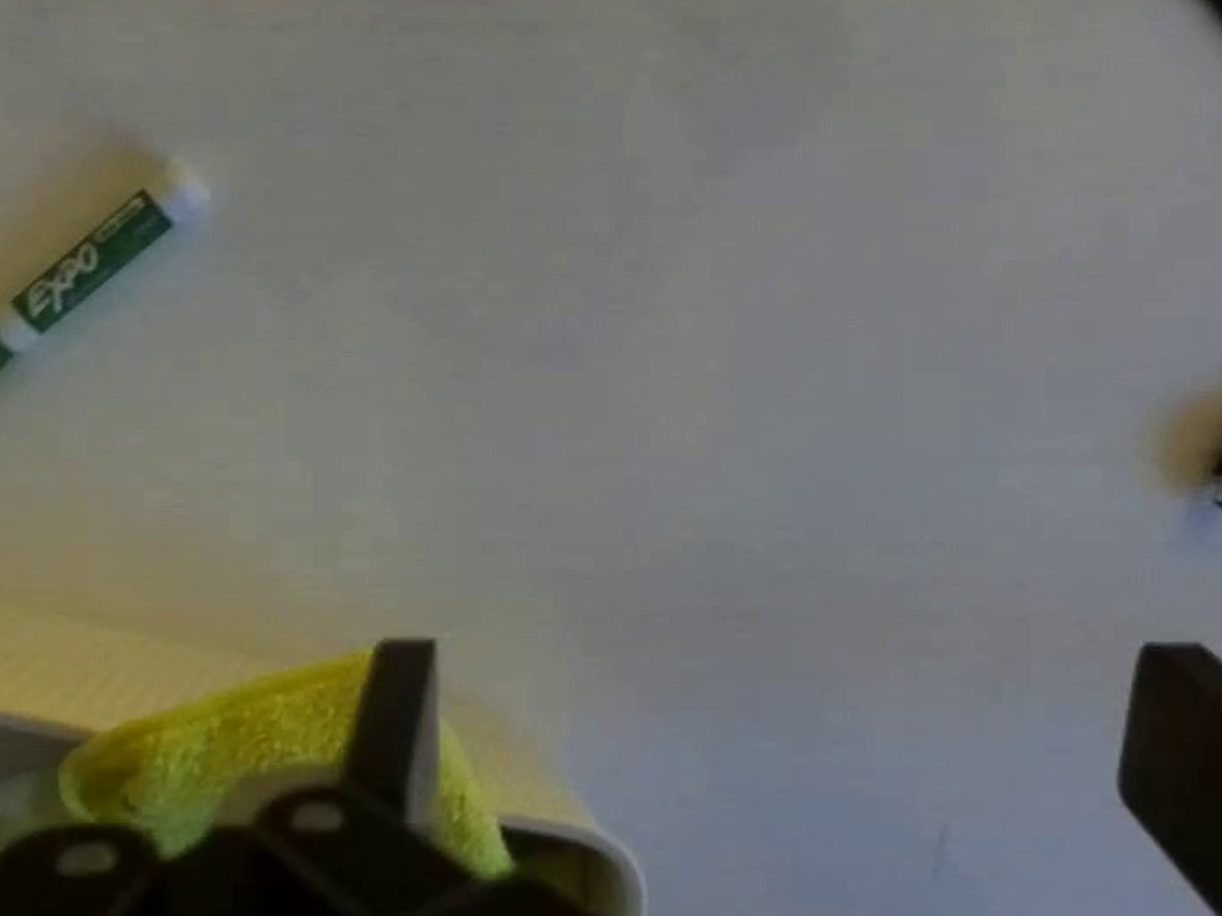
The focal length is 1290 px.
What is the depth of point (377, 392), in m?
0.51
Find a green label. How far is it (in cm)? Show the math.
Location: (136, 224)
Edge pixels: (23, 319), (156, 208)
Span in the image = sqrt((156 - 23)^2 + (319 - 208)^2) = 173 px
True span ≈ 6.4 cm
Depth = focal length * true span / span in the image = 1290 * 6.4 / 173 = 47.7 cm
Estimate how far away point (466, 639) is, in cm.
52.1
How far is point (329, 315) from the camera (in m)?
0.50
